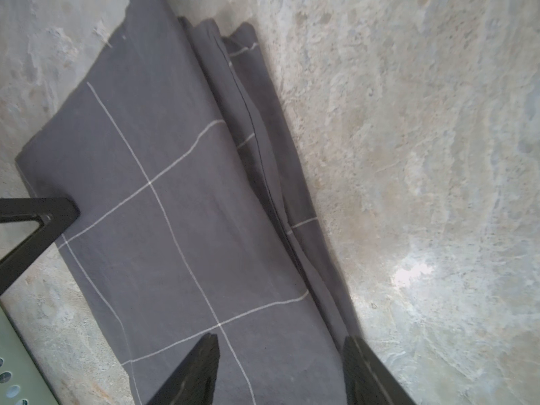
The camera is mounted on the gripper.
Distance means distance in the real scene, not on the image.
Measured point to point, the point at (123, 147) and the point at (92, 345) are 0.182 m apart.
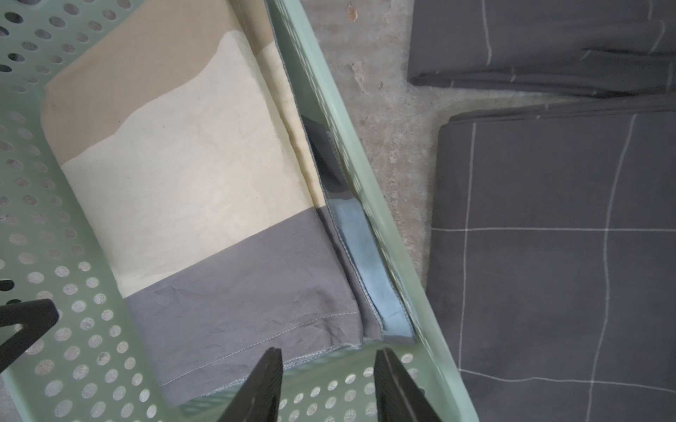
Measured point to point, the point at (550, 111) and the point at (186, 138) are 0.255 m apart.
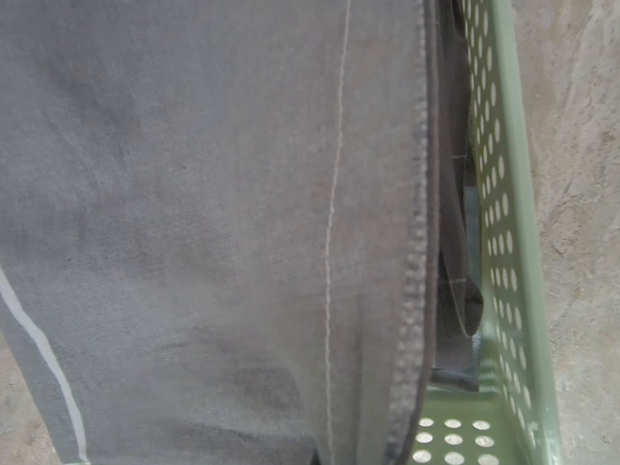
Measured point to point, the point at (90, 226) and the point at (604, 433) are 0.279 m apart.
